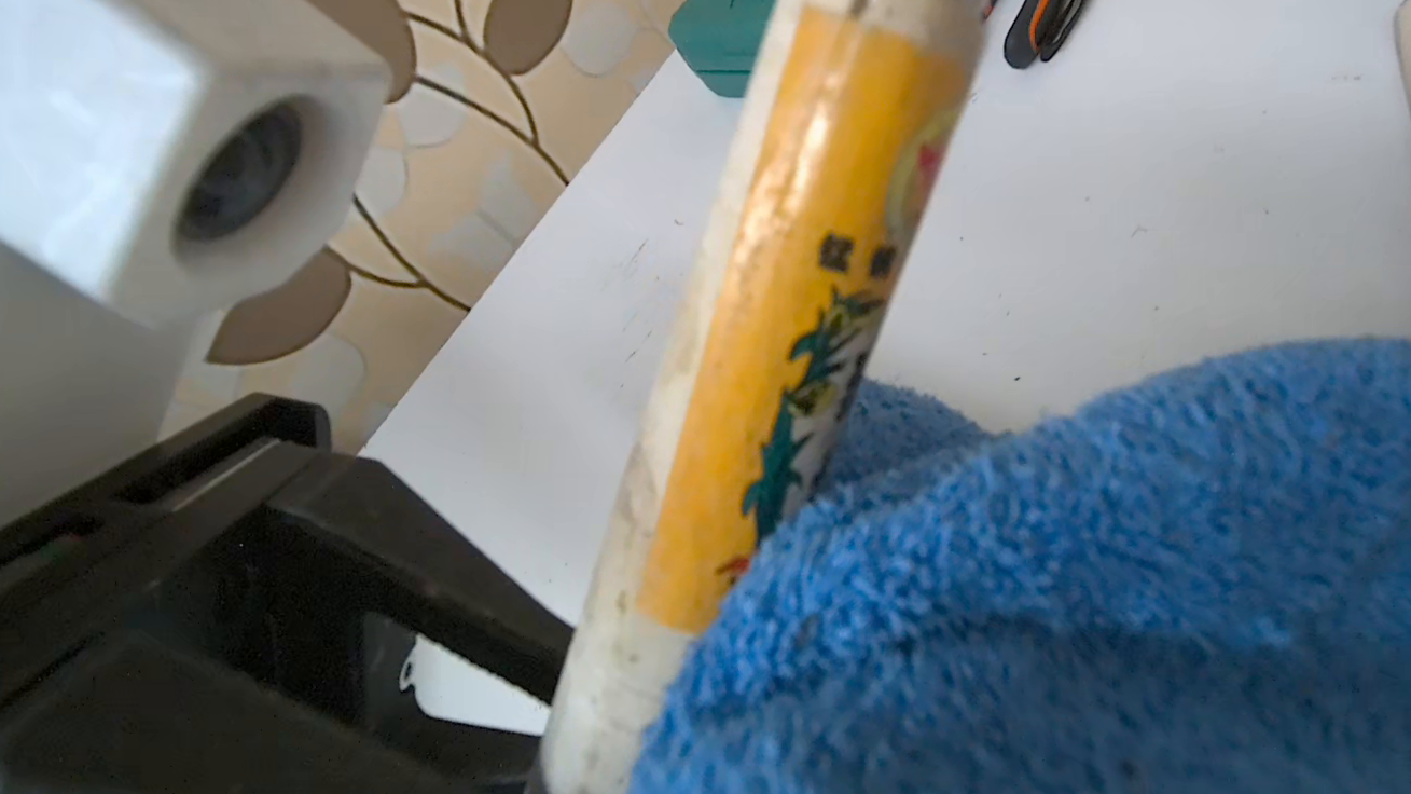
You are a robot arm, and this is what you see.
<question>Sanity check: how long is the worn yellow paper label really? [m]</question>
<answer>0.065 metres.</answer>
